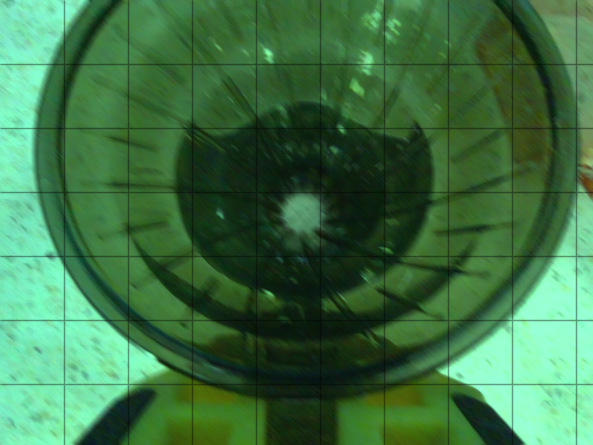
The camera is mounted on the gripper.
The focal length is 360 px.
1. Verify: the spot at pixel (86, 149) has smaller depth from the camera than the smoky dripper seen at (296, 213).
yes
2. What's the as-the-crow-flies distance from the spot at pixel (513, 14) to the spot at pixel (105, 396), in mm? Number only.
170
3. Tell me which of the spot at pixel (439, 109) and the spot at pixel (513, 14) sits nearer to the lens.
spot at pixel (513, 14)
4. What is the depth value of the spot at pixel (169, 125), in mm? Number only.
104
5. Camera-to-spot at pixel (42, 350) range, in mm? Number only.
135
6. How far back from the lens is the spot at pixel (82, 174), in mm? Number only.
76
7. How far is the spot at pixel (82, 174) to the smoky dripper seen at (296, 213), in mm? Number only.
75
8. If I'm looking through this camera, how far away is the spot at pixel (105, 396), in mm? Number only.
134
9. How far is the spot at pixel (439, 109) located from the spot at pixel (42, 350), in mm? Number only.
163
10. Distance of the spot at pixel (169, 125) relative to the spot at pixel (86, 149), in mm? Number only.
30
